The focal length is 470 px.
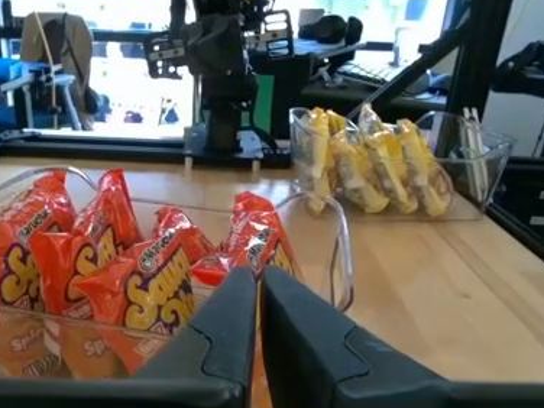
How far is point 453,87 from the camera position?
748 millimetres

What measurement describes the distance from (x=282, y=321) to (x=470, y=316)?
15.89 inches

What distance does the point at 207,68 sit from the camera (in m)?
0.591

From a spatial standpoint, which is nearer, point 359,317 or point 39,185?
point 39,185

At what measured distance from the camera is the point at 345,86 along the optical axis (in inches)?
45.55

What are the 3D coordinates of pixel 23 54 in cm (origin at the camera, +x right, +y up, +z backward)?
(-146.8, 88.8, -258.7)

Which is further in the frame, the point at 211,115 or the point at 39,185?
the point at 211,115

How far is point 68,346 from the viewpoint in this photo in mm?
256

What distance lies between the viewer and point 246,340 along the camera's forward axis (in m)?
0.070

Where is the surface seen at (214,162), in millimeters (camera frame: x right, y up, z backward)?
(-93, 65, -738)

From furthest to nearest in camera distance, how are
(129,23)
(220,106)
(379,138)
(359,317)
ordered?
(129,23), (220,106), (379,138), (359,317)

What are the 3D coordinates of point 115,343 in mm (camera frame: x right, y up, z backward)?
(-89, -79, -254)

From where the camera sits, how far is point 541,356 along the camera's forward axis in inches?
15.77

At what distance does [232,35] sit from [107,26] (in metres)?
3.073

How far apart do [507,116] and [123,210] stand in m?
3.583

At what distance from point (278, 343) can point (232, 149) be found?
68.0 cm

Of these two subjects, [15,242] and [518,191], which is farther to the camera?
[518,191]

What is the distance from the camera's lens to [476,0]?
0.700 metres

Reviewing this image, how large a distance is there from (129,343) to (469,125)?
640 millimetres

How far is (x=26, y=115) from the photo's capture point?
2154 millimetres

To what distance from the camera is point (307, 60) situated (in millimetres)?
1099

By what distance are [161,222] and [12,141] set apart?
0.553 m

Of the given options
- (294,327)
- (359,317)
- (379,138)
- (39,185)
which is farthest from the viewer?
(379,138)
